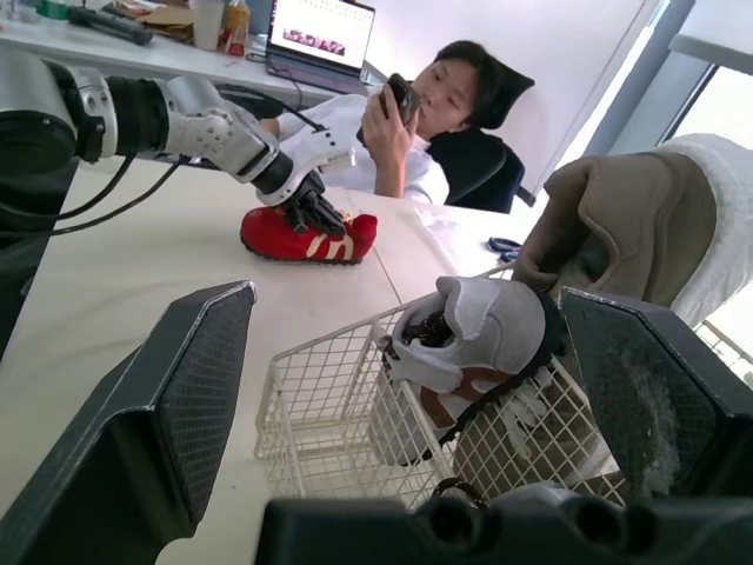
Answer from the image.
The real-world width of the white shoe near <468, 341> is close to 7.1 centimetres.
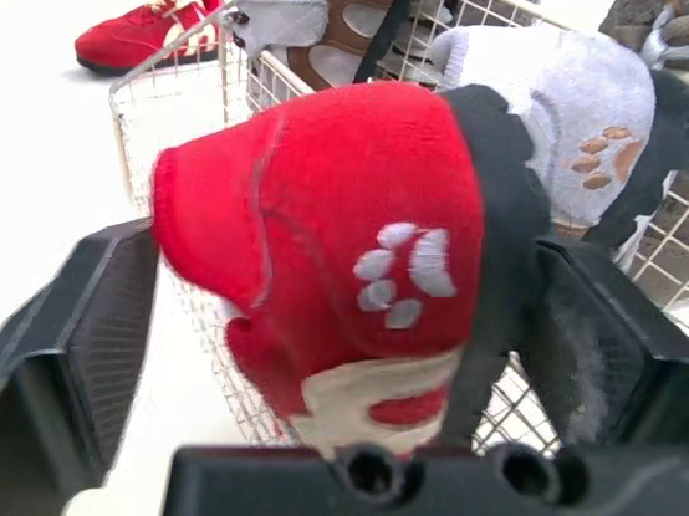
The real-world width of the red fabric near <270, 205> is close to 4.9 centimetres.
